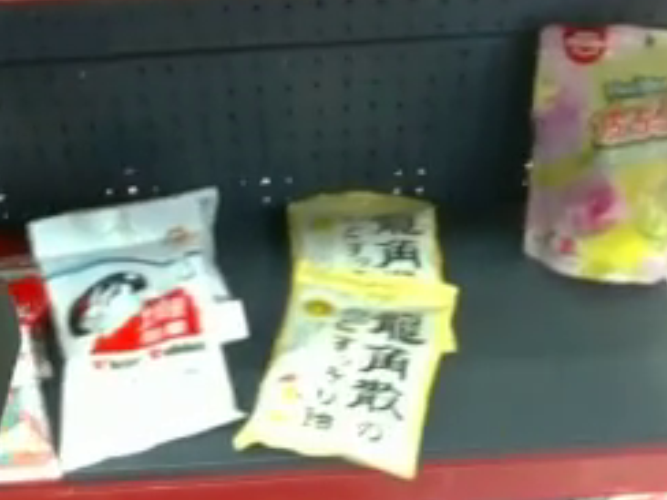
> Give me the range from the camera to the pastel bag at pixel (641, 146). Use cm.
approximately 72.3 centimetres
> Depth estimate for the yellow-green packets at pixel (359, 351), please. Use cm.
approximately 70.5 centimetres
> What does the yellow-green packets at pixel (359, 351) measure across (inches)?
approximately 4.9 inches
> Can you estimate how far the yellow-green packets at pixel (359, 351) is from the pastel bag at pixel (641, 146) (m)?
approximately 0.282 metres
